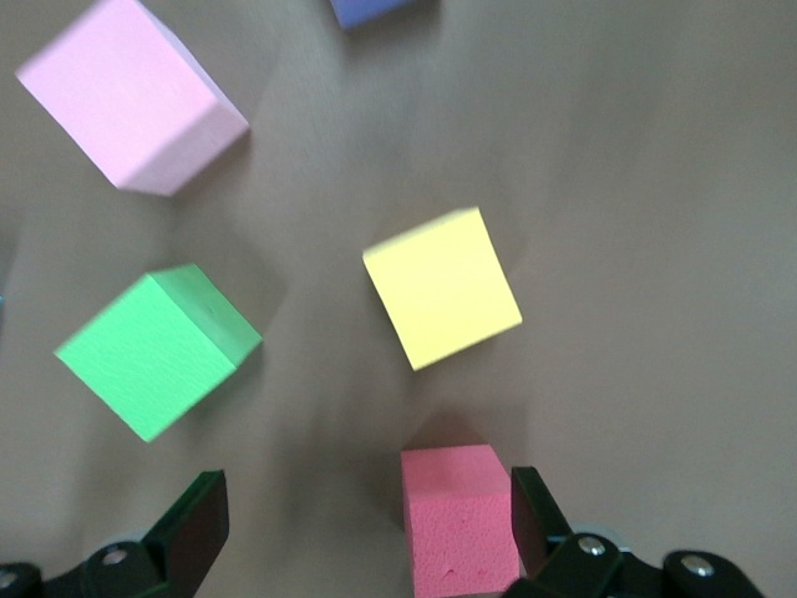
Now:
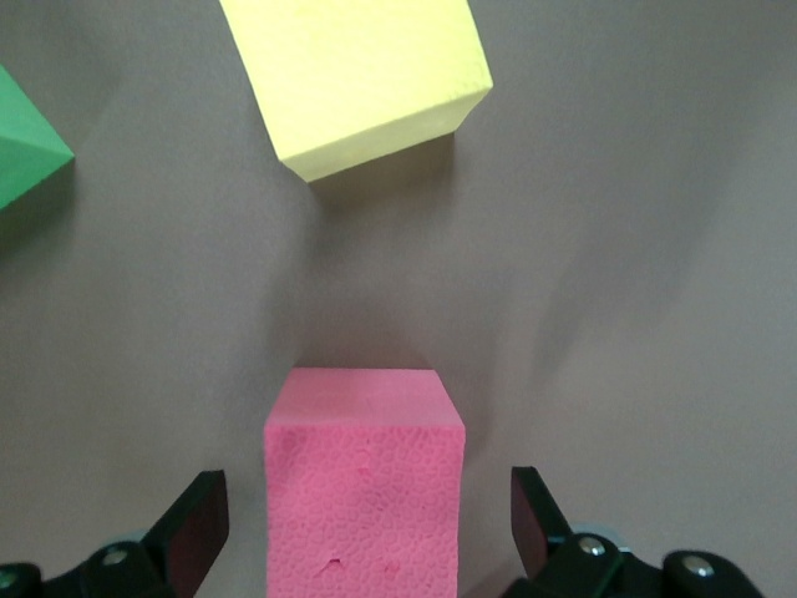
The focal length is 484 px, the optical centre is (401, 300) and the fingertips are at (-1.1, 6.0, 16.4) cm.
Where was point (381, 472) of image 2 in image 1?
[474, 521]
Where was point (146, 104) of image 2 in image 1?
[305, 305]
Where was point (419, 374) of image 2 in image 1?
[480, 449]
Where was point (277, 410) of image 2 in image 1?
[411, 490]
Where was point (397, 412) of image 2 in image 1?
[477, 484]
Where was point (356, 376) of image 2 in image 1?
[444, 455]
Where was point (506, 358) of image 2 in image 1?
[531, 431]
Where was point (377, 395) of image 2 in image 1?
[462, 471]
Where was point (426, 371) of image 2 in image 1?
[484, 446]
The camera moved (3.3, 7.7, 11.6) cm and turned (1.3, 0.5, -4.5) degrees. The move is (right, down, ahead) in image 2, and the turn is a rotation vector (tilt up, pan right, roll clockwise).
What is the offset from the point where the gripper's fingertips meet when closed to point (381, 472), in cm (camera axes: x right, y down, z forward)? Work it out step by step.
Match in image 1: (474, 521)
Lens distortion: small
Without the rotation = (474, 521) rotated by (-1.3, -0.5, 4.5) degrees = (452, 539)
Shift in x = 452 - 381 = 71 px
Pixels from centre = 452 - 401 = 51 px
Depth = (focal length × move right - pixels from centre × move ahead) / shift = (484 × 3.3 - 51 × 11.6) / 71 = (1597.2 - 591.6) / 71 = 1005.6 / 71 = 14.2 cm
Right of the camera = (x - centre x) × depth / focal length = (381 - 401) × 14.2 / 484 = -0.6 cm
Down from the camera = (y - centre y) × depth / focal length = (472 - 300) × 14.2 / 484 = 5.0 cm
From the fingertips = (right, down, depth) - fingertips = (-0.6, 5.0, 14.2) - (-1.1, 6.0, 16.4) = (0.5, -1.0, -2.2) cm
Is that point where the fingertips would close? maybe
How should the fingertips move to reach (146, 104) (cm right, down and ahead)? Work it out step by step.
Match in image 1: (305, 305)
Lens distortion: small
Without the rotation = (305, 305) rotated by (-1.3, -0.5, 4.5) degrees = (300, 308)
Shift in y = 308 - 104 = 204 px
Pixels from centre = 308 - 300 = 8 px
Depth = (focal length × move down - pixels from centre × move ahead) / shift = (484 × 7.7 - 8 × 11.6) / 204 = (3726.8 - 92.8) / 204 = 3634 / 204 = 17.8 cm
Right of the camera ≈ -9.5 cm
Down from the camera ≈ -7.3 cm
From the fingertips = (right, down, depth) - fingertips = (-9.5, -7.3, 17.8) - (-1.1, 6.0, 16.4) = (-8.4, -13.3, 1.4) cm
Is that point where the fingertips would close? no
